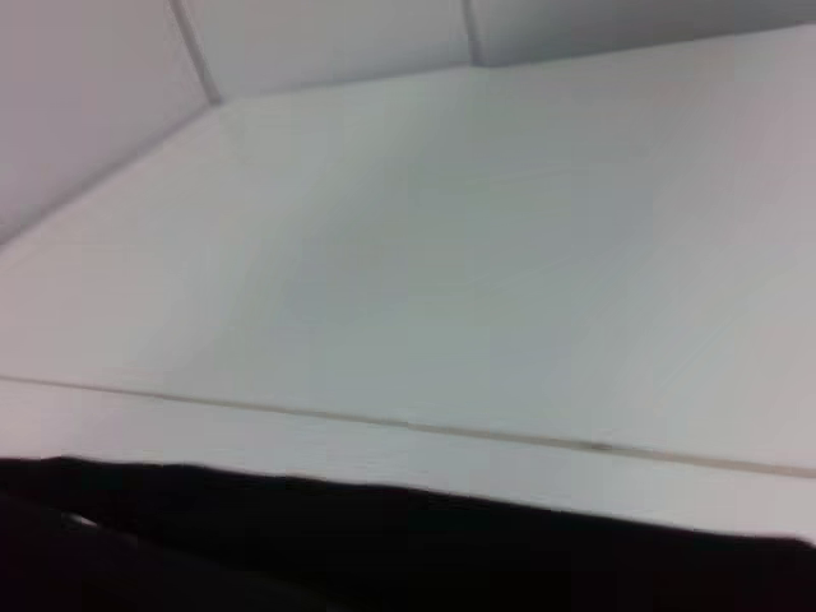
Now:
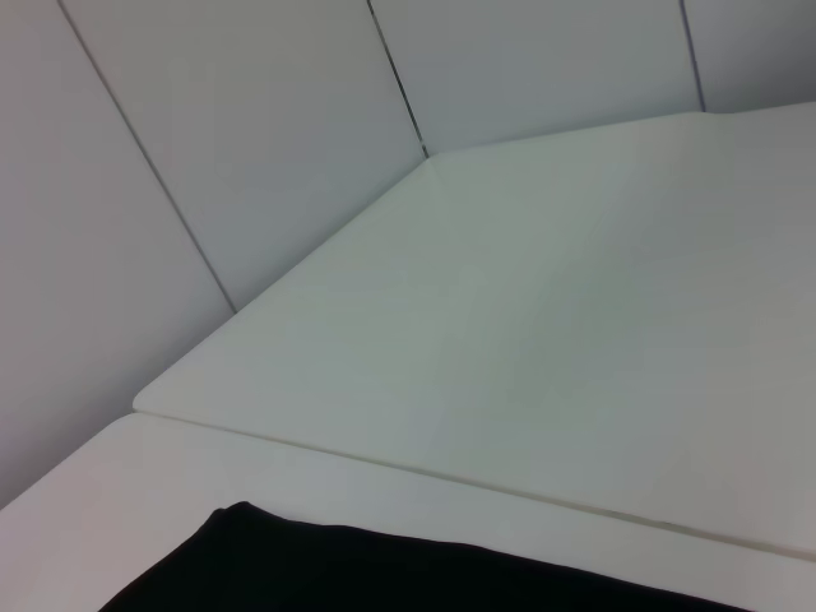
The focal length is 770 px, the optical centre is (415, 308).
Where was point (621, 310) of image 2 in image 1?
[381, 238]
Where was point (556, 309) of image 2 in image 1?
[322, 239]
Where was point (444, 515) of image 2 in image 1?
[185, 431]
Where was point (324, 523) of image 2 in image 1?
[59, 450]
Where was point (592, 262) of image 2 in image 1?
[361, 197]
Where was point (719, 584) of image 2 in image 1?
[430, 462]
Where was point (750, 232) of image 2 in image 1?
[501, 169]
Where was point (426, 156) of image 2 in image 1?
[215, 103]
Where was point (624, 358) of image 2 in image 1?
[377, 279]
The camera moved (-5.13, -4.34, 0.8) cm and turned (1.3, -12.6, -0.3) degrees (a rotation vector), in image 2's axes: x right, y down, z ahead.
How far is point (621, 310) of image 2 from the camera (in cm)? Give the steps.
In image 1: (381, 238)
Lens distortion: small
Without the rotation = (381, 238) rotated by (-1.3, 12.6, 0.3) degrees = (552, 255)
Shift in x = 552 − 621 = -69 px
Pixels from centre = 552 − 415 = 137 px
Depth = (focal length × move right − pixels from centre × move ahead) ÷ shift = (770 × (-5.13) − 137 × 0.8) ÷ (-69) = (-3950.1 − 109.6) ÷ (-69) = -4059.7 ÷ (-69) = 58.8 cm
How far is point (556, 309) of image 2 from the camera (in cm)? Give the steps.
In image 1: (322, 239)
Lens distortion: small
Without the rotation = (322, 239) rotated by (-1.3, 12.6, 0.3) degrees = (492, 257)
Shift in x = 492 − 556 = -64 px
Pixels from centre = 492 − 415 = 77 px
Depth = (focal length × move right − pixels from centre × move ahead) ÷ shift = (770 × (-5.13) − 77 × 0.8) ÷ (-64) = (-3950.1 − 61.6) ÷ (-64) = -4011.7 ÷ (-64) = 62.7 cm
